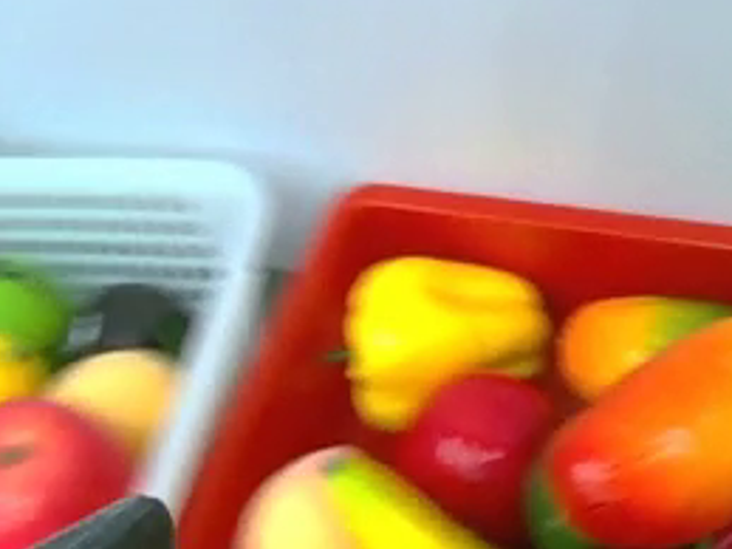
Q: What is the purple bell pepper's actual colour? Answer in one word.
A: Yellow
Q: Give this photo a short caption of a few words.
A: Colourful produce in two containers
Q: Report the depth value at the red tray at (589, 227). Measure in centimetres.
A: About 48.4 cm.
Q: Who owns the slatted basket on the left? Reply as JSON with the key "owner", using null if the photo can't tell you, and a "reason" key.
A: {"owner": null, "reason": "The photo doesn't show who owns the basket."}
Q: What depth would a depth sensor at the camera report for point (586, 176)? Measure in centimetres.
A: 48.6 cm from the camera.
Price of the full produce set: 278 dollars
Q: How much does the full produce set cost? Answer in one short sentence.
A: The full produce set costs 278 dollars.
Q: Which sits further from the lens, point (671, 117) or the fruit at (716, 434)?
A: That would be point (671, 117).
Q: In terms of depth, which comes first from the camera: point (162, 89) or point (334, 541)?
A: Point (334, 541), I think.
